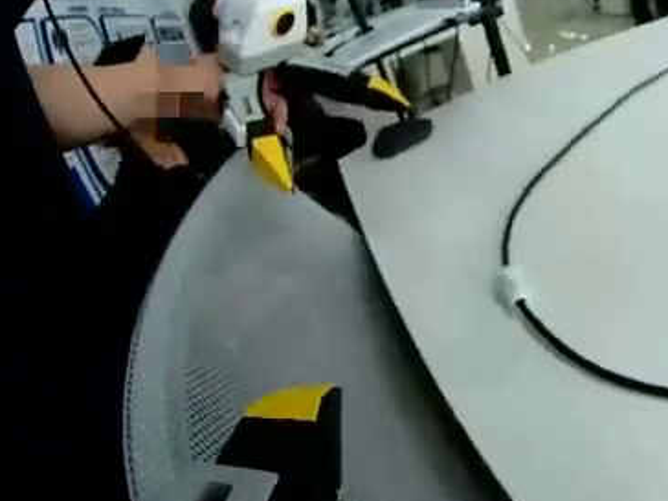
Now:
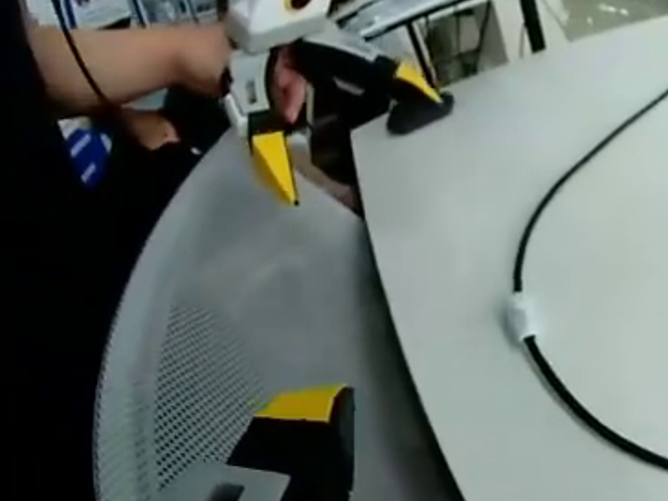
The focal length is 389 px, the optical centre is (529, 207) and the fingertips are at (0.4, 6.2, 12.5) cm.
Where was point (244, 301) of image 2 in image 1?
[259, 306]
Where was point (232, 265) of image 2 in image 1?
[244, 277]
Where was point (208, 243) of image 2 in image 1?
[220, 257]
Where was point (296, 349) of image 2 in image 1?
[310, 345]
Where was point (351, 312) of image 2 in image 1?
[358, 315]
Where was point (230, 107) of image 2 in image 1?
[229, 120]
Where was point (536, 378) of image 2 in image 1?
[529, 333]
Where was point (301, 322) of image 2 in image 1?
[314, 327]
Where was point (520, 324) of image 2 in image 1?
[511, 291]
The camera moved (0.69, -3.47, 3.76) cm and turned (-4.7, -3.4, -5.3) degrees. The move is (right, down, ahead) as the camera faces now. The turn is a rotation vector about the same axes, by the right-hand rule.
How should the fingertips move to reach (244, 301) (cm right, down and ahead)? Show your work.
In image 1: (259, 306)
Lens distortion: too large to triangulate
Depth by eye ≈ 21.2 cm
Right of the camera ≈ -19.8 cm
Down from the camera ≈ 6.6 cm
Offset = (right, down, depth) − fingertips = (-19.8, 6.6, 21.2) − (0.4, 6.2, 12.5) = (-20.2, 0.4, 8.7) cm
Between the fingers? no
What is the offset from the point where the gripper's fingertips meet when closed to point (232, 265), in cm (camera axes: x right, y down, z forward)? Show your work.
In image 1: (244, 277)
Lens distortion: too large to triangulate
Depth by eye ≈ 22.0 cm
Right of the camera ≈ -21.6 cm
Down from the camera ≈ 4.2 cm
Offset = (right, down, depth) − fingertips = (-21.6, 4.2, 22.0) − (0.4, 6.2, 12.5) = (-22.0, -2.0, 9.5) cm
Between the fingers? no
